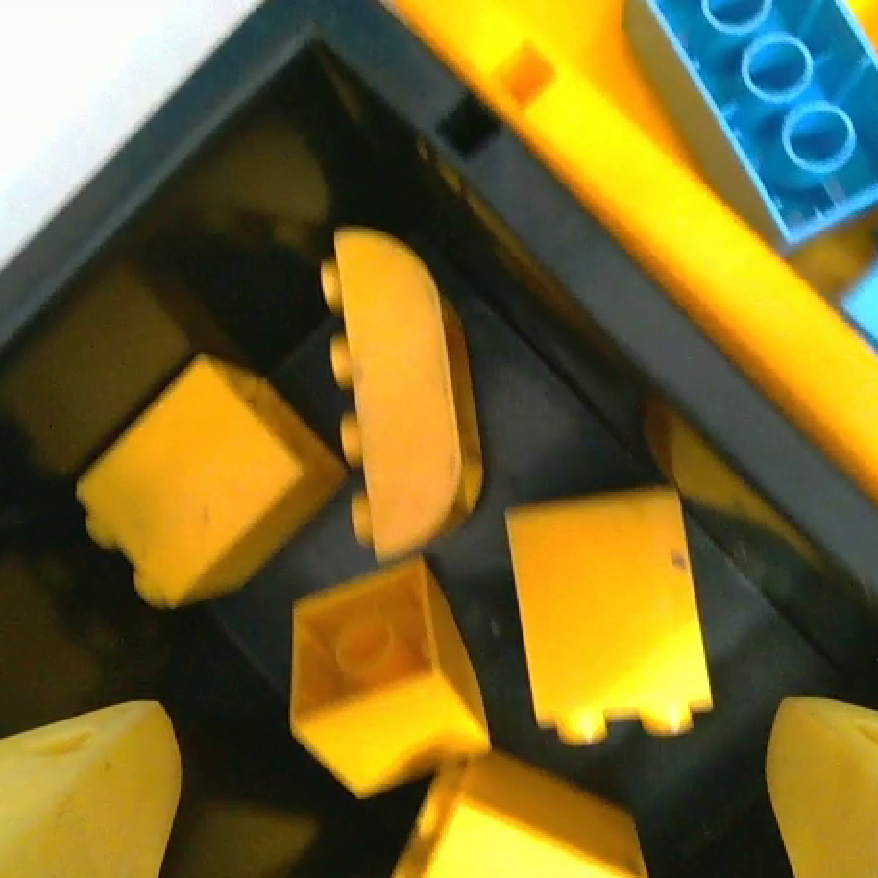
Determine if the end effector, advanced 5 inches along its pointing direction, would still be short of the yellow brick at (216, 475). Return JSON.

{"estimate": false}

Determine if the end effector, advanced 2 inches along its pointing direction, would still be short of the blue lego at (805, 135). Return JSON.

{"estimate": true}

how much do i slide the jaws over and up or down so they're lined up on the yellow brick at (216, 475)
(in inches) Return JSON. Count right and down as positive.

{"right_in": -2.0, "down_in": -0.2}

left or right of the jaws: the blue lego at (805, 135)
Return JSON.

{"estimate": "right"}

